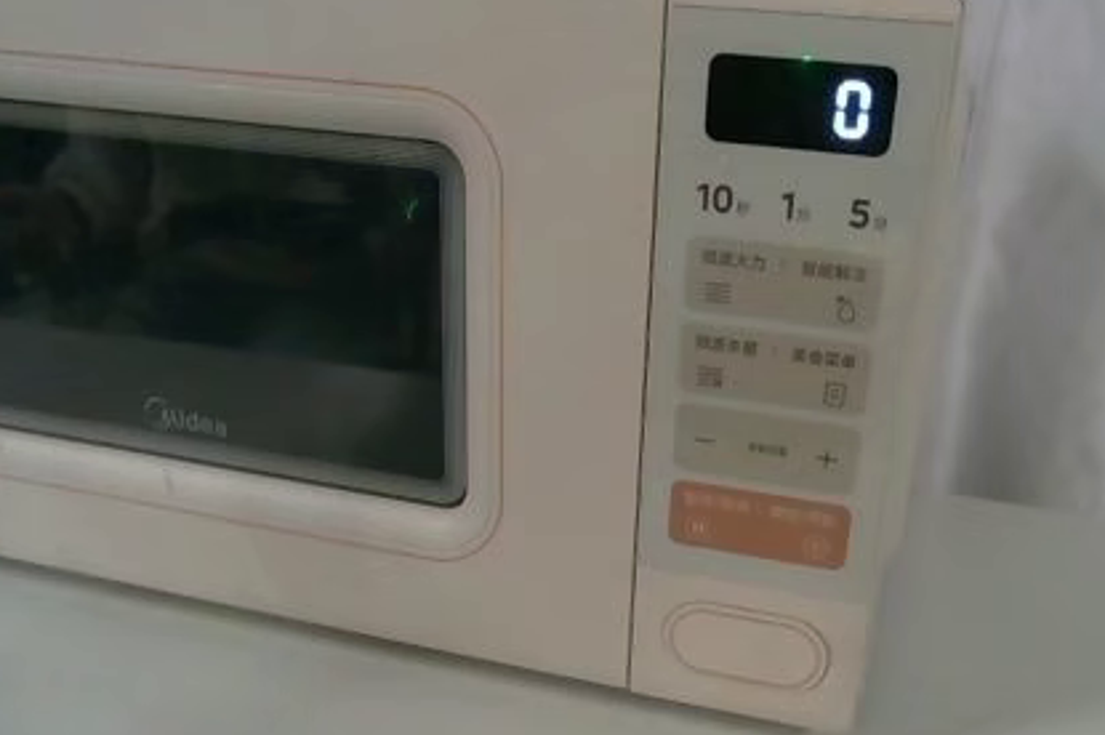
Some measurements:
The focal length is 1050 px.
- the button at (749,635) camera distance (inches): 14.0
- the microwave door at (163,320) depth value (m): 0.373
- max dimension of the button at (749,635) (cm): 5.5
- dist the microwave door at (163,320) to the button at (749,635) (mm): 236
